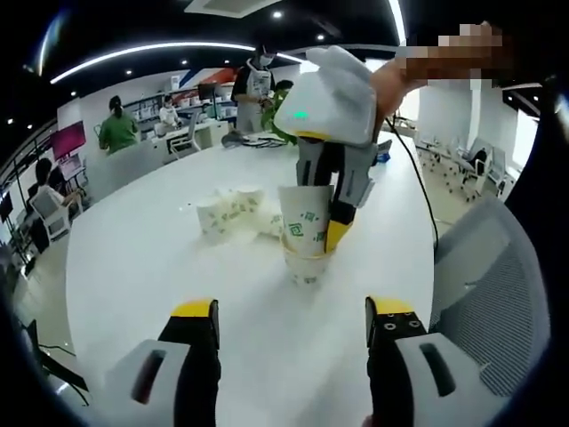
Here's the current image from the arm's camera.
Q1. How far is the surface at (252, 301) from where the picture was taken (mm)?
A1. approx. 253 millimetres

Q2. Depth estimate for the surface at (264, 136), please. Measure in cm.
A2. approx. 122.3 centimetres

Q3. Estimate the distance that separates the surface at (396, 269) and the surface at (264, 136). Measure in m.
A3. approx. 1.189 metres

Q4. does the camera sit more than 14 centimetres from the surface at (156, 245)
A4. yes

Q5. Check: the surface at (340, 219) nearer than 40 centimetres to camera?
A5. yes

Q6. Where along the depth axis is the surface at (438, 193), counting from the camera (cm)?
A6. approx. 235.1 centimetres

